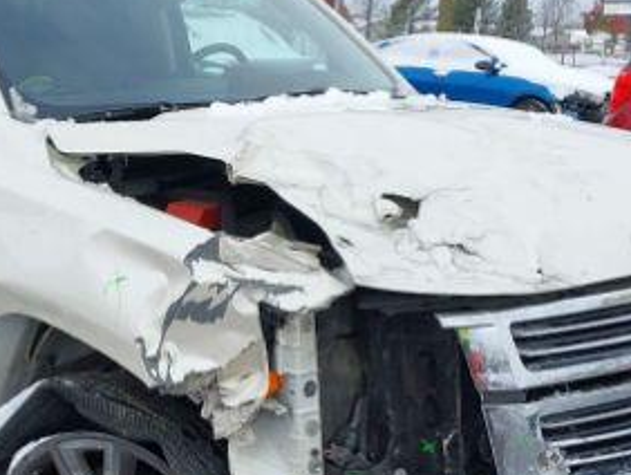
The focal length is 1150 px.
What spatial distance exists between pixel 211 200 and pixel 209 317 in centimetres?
47

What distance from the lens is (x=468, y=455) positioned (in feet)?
7.90

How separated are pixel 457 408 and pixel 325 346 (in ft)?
0.97

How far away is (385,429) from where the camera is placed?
7.85 ft

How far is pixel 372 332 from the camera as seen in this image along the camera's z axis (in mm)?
2405

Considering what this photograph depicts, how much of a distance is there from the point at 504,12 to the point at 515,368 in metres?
51.9

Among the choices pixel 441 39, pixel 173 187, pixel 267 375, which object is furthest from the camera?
pixel 441 39

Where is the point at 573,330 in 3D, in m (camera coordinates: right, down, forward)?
(0.52, 0.19, 2.42)

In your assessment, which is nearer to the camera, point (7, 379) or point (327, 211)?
point (327, 211)

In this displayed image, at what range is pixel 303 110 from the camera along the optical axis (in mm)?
3283

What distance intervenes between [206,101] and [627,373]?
147 centimetres

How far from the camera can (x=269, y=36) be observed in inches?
162

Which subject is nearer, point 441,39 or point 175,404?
point 175,404

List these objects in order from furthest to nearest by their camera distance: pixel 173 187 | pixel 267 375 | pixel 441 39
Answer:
1. pixel 441 39
2. pixel 173 187
3. pixel 267 375

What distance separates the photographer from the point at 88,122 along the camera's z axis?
308 cm

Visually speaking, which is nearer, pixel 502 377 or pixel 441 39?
pixel 502 377

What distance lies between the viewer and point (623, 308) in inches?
98.2

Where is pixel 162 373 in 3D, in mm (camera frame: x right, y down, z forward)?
(-314, 278, 2346)

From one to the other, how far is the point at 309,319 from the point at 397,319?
0.21 m

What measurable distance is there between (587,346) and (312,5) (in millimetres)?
2453

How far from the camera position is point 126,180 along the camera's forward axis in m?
2.84

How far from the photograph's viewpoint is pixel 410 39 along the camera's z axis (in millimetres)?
17335

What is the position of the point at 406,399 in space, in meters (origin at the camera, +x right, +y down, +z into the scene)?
(0.18, 0.33, 2.38)
